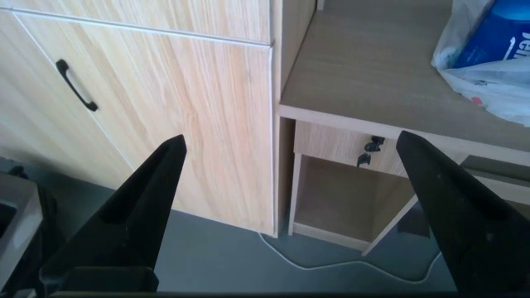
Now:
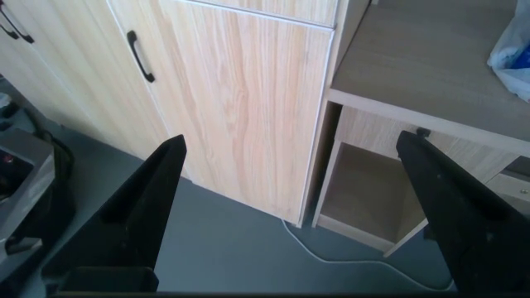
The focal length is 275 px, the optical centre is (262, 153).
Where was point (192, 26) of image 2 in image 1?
[125, 52]
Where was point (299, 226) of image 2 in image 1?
[275, 236]
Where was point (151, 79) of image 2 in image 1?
[94, 108]
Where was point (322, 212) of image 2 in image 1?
[296, 220]
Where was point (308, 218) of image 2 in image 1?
[283, 227]
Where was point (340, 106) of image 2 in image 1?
[293, 121]
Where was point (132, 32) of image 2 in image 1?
[62, 61]
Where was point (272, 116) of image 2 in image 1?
[227, 135]
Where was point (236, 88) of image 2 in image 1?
[184, 111]
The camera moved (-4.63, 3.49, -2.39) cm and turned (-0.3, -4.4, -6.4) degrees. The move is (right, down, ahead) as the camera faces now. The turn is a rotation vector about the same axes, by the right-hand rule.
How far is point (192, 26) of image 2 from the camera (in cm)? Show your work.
In image 1: (125, 52)
Lens distortion: small
Corrected for the turn = (125, 52) rotated by (0.3, 4.4, 6.4) degrees = (162, 41)
Parallax in x = 162 − 192 = -30 px
Pixels from centre = 162 − 262 = -100 px
Depth = (focal length × move right − pixels from centre × move ahead) ÷ parallax = (275 × (-4.63) − (-100) × (-2.39)) ÷ (-30) = (-1273.25 − 239) ÷ (-30) = -1512.25 ÷ (-30) = 50.4 cm
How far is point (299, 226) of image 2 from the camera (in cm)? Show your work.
In image 1: (275, 236)
Lens distortion: small
Corrected for the turn = (275, 236) rotated by (0.3, 4.4, 6.4) degrees = (287, 237)
Parallax in x = 287 − 299 = -12 px
Pixels from centre = 287 − 262 = 25 px
Depth = (focal length × move right − pixels from centre × move ahead) ÷ parallax = (275 × (-4.63) − 25 × (-2.39)) ÷ (-12) = (-1273.25 − (-59.75)) ÷ (-12) = -1213.5 ÷ (-12) = 101.1 cm
